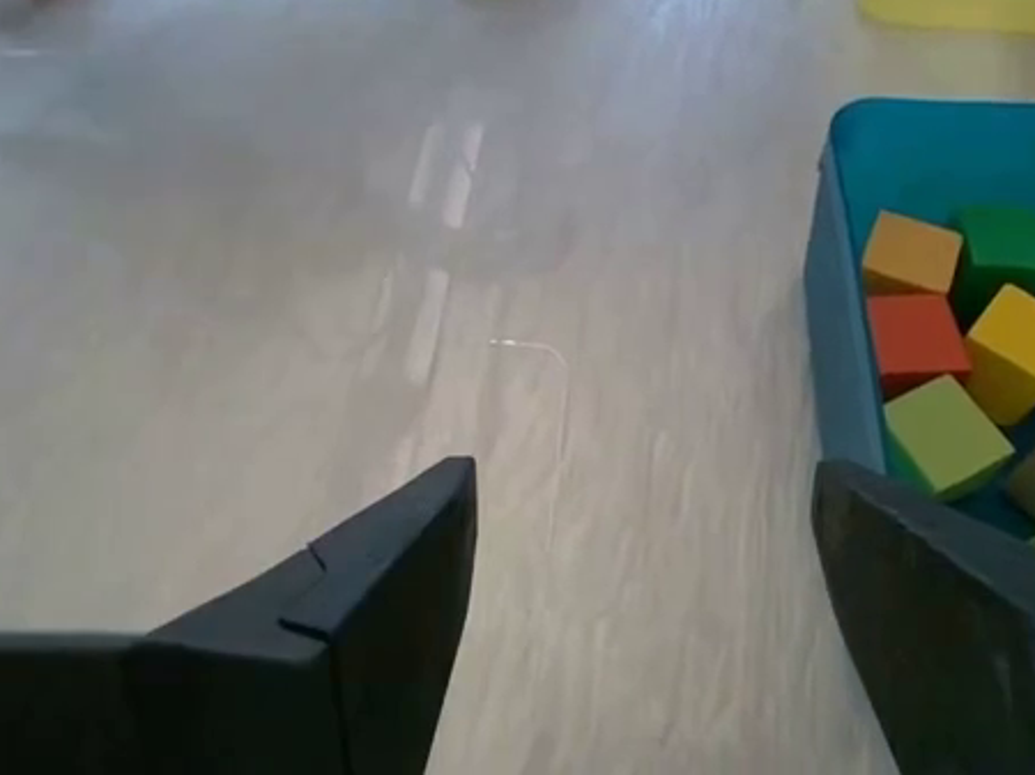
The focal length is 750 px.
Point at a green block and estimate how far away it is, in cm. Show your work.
Pixel: (951, 444)
Opposite edges: (901, 396), (978, 486)
Size in pixels = sqrt((978 - 901)^2 + (486 - 396)^2) = 118 px
Actual size: about 3.4 cm
Distance = focal length * actual size / size in pixels = 750 * 3.4 / 118 = 21.6 cm
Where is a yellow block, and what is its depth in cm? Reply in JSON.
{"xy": [1026, 339], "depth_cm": 23.5}
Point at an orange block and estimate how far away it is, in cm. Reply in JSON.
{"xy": [921, 350], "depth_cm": 23.5}
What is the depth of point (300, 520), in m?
0.249
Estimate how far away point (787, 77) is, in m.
0.364
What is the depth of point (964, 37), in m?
0.377
